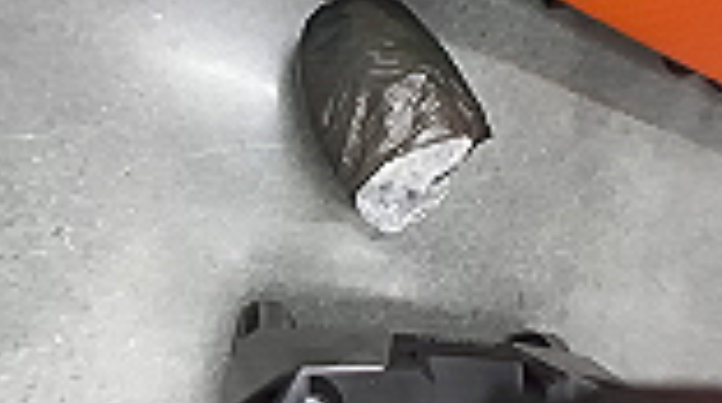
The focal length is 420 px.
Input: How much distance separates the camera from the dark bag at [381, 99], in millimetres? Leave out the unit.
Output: 600
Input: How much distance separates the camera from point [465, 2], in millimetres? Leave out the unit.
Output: 900
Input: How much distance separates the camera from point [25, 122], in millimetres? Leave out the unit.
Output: 620
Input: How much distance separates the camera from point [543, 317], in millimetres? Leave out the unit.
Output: 991
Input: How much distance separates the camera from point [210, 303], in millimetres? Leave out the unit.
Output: 720
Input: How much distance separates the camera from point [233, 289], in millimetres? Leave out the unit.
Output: 732
